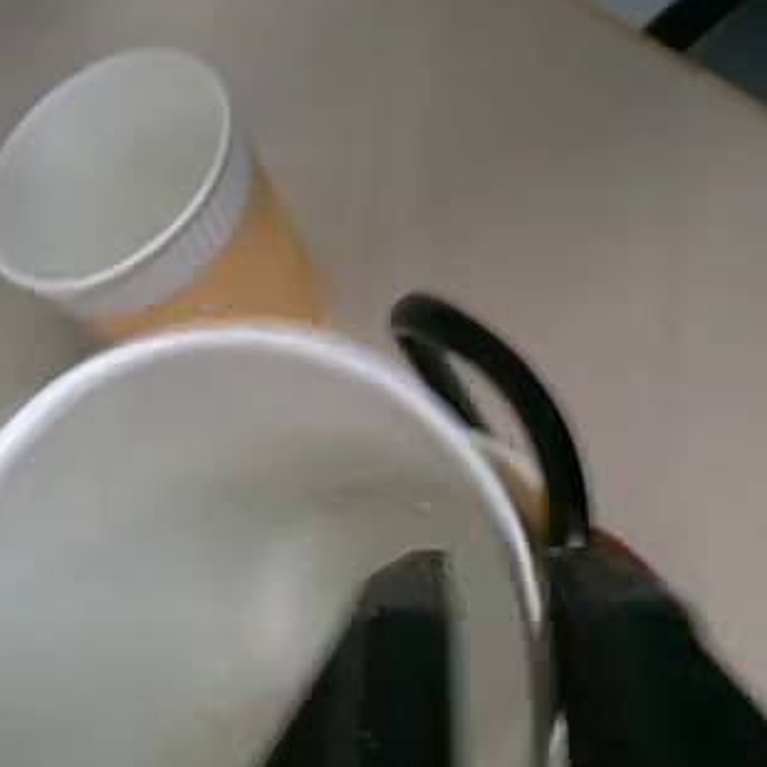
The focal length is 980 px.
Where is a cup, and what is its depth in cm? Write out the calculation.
Pixel: (112, 162)
Edges: (18, 285), (260, 166)
Apparent size = √((260 − 18)² + (285 − 166)²) = 270 px
True size ≈ 6.7 cm
Depth = focal length × true size / apparent size = 980 × 6.7 / 270 = 24.3 cm
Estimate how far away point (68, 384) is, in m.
0.105
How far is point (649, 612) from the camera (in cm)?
7.8
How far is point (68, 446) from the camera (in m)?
0.112
